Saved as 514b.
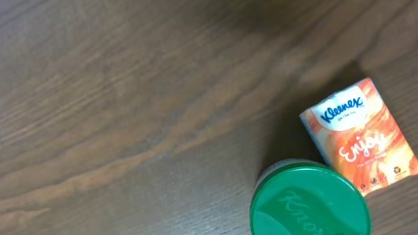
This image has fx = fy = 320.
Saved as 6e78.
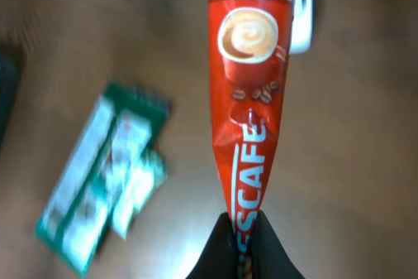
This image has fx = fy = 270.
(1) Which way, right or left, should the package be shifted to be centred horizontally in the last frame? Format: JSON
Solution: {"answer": "right"}
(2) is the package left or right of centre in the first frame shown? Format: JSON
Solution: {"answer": "right"}
